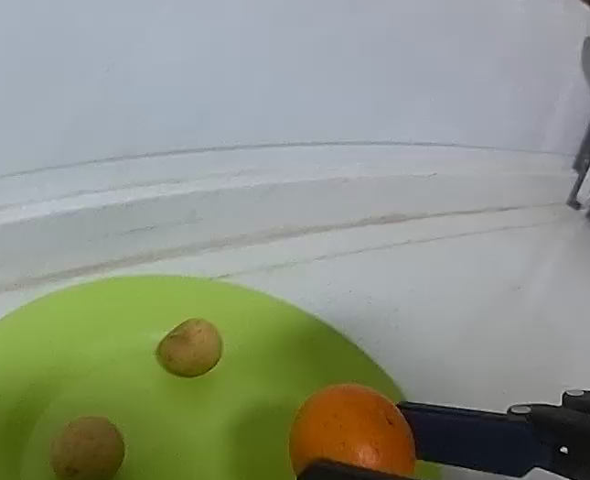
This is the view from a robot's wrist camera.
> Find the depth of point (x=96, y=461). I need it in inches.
7 inches
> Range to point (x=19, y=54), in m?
0.24 meters
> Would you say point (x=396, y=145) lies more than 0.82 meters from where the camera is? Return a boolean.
false
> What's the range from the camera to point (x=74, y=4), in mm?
240 millimeters
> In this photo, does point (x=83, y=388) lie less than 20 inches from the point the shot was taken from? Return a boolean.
true
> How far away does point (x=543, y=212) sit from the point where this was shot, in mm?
619 millimeters
